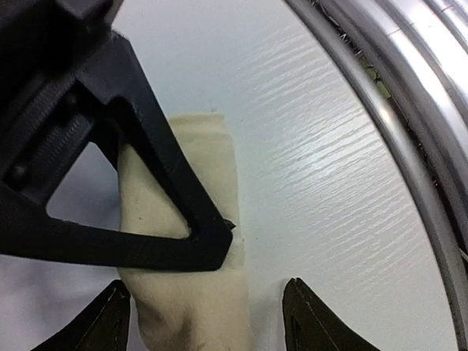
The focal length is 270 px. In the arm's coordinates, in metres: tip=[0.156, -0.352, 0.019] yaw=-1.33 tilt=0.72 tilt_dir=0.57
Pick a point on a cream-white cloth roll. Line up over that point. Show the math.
Cream-white cloth roll: at (191, 311)
Going straight down, the gripper lands at: (206, 295)
Error right in the image ≈ 0.000 m
Error up in the image ≈ -0.001 m
Image right, in the arm's axes = (cos(yaw), sin(yaw)) = (cos(-1.33), sin(-1.33)) = (0.238, -0.971)
Image up, in the arm's axes = (-sin(yaw), cos(yaw)) = (0.971, 0.238)
Move = error right × image right + error up × image up = 0.000 × (0.238, -0.971) + (-0.001) × (0.971, 0.238) = (-0.001, 0.000) m
Goal = tip + move = (0.156, -0.352) + (-0.001, 0.000) = (0.155, -0.352) m
Length of the move = √((-0.001)² + 0.000²) = 0.001 m
Already lined up (within 0.02 m)? 0.001 < 0.02, so yes
